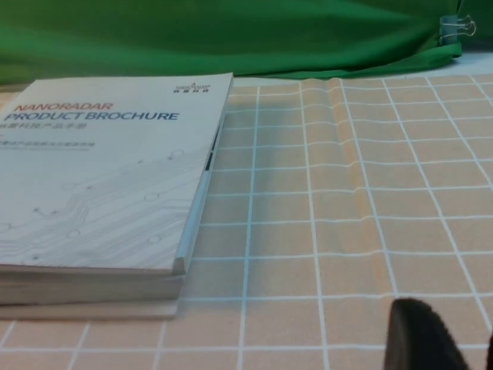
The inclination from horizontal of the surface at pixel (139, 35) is 87 degrees.
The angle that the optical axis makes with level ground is 34 degrees.
